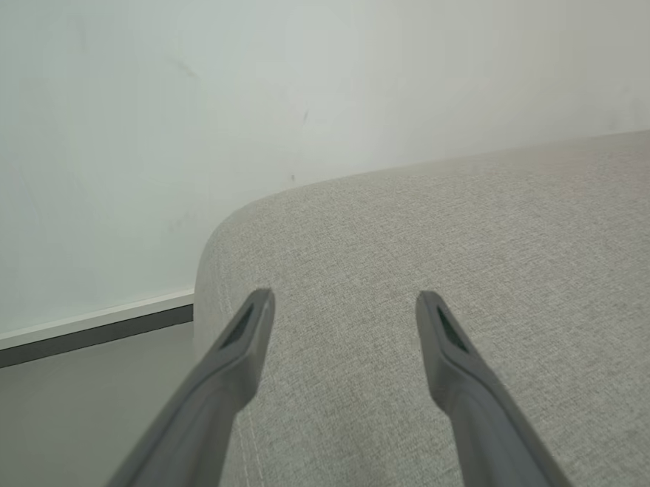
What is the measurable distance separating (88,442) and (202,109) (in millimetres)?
505

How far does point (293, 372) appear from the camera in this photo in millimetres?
193

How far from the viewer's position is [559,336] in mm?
169

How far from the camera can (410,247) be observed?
9.88 inches

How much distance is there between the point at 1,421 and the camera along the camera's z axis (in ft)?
1.760

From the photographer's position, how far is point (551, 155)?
35.0cm

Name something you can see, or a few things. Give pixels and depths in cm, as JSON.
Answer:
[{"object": "light grey seat", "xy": [543, 278], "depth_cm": 20.4}, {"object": "dark baseboard", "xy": [27, 352], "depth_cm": 62.9}]

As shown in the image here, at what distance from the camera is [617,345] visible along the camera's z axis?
0.522 feet

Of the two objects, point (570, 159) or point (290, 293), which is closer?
point (290, 293)

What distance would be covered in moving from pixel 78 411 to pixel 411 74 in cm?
74.9

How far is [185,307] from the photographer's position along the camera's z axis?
68.0 cm

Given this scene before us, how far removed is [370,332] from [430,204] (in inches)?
5.79

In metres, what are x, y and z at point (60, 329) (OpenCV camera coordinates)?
(-0.451, 0.146, 0.619)

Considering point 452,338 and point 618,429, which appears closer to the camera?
point 452,338

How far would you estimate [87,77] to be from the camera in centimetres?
48.0

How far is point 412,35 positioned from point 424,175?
0.333 meters

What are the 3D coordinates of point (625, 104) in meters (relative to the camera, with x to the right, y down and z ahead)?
(0.655, -0.307, 0.756)

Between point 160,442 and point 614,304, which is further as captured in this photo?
point 614,304
